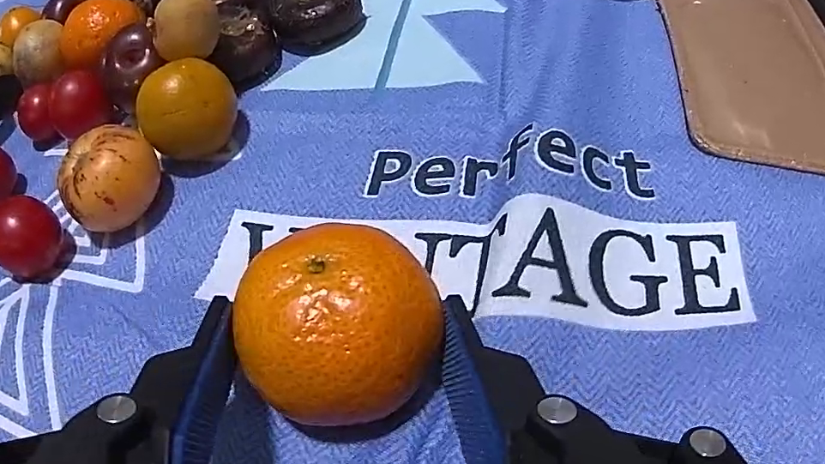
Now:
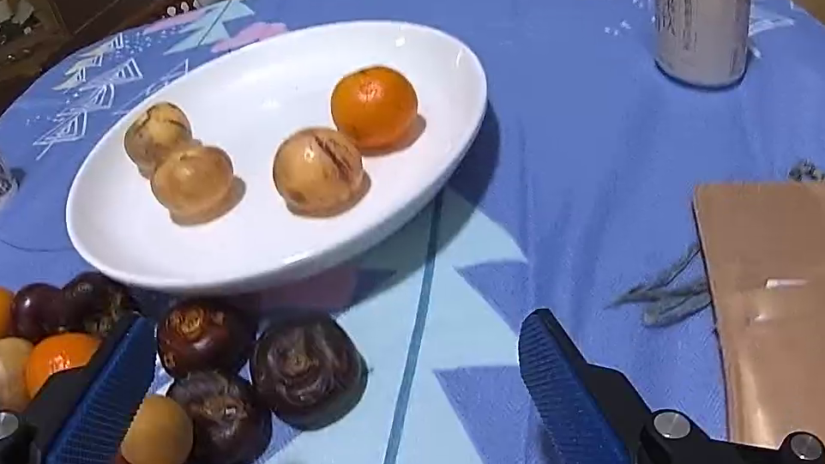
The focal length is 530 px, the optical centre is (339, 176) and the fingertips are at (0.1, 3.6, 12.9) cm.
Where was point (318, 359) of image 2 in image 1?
out of view
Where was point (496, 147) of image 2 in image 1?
out of view
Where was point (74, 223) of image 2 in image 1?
out of view
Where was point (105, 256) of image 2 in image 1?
out of view
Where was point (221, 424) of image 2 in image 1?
[242, 39]
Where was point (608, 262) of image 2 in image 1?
out of view
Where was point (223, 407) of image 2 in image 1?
[244, 26]
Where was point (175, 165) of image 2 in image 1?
out of view
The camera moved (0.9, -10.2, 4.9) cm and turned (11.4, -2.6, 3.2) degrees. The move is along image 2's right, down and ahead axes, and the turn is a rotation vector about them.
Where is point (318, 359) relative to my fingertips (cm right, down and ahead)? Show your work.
In image 1: out of view, so can't triangulate
Estimated depth ~ 18.3 cm
Right of the camera ~ -0.7 cm
Down from the camera ~ 6.6 cm
From the fingertips = (right, down, depth) - fingertips = (-0.7, 6.6, 18.3) - (0.1, 3.6, 12.9) = (-0.8, 3.0, 5.4) cm
Between the fingers? no
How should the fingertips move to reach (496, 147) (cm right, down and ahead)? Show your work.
In image 1: out of view, so can't triangulate
Estimated depth ~ 28.1 cm
Right of the camera ~ 8.6 cm
Down from the camera ~ -1.6 cm
From the fingertips = (right, down, depth) - fingertips = (8.6, -1.6, 28.1) - (0.1, 3.6, 12.9) = (8.5, -5.2, 15.2) cm
Between the fingers? no
